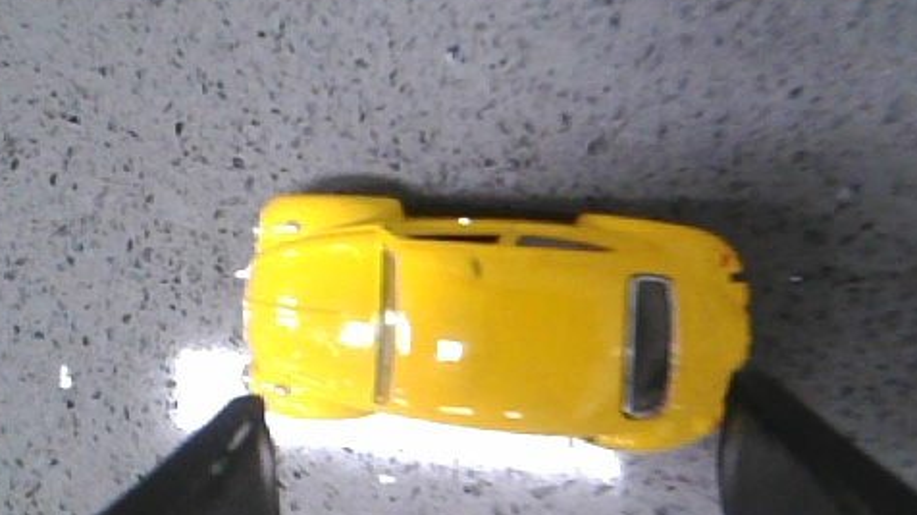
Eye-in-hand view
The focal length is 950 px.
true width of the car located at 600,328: 1.6 in.
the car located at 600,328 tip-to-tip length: 4.0 in.
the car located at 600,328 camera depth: 6.8 in.
